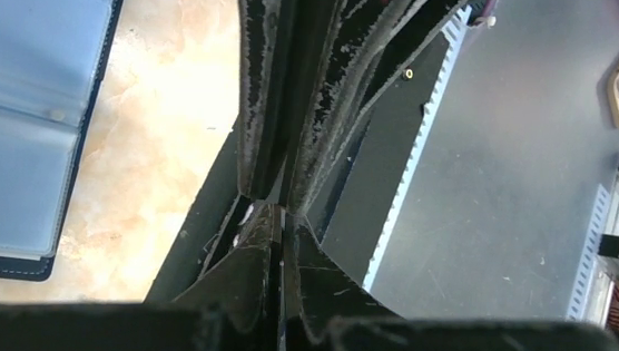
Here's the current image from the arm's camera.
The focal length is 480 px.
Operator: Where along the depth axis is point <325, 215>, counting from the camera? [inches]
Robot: Approximately 13.4 inches.
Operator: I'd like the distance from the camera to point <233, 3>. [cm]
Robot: Somewhere near 28.5 centimetres.
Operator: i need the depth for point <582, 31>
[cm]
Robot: It's roughly 59.5 centimetres from the lens.
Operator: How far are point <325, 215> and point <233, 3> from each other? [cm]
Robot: I'd say 15.4 centimetres.
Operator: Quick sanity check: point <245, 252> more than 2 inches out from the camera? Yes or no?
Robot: Yes
